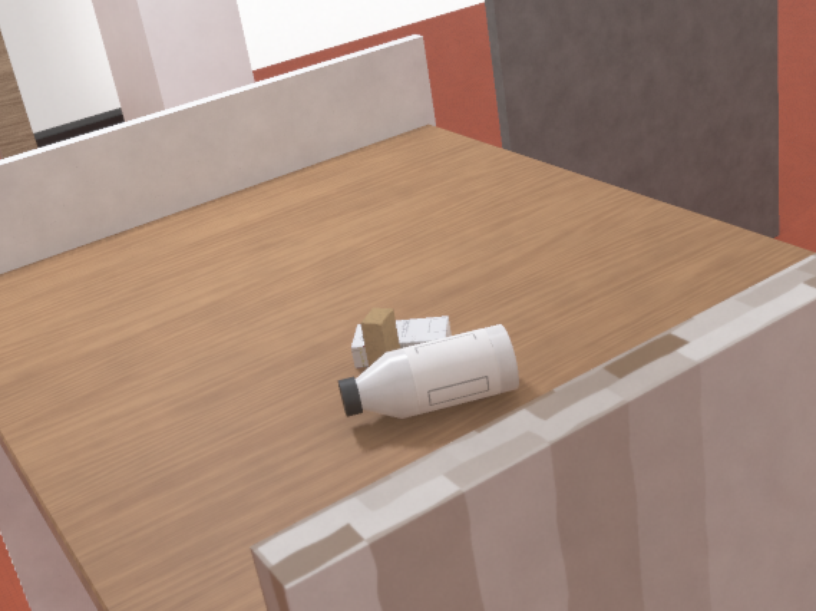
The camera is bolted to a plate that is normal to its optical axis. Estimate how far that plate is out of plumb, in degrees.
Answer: 27 degrees
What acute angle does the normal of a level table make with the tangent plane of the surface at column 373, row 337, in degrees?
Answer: 0 degrees
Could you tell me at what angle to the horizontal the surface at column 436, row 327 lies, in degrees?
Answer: 0 degrees
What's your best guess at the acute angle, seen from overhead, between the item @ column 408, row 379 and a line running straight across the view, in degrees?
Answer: 13 degrees
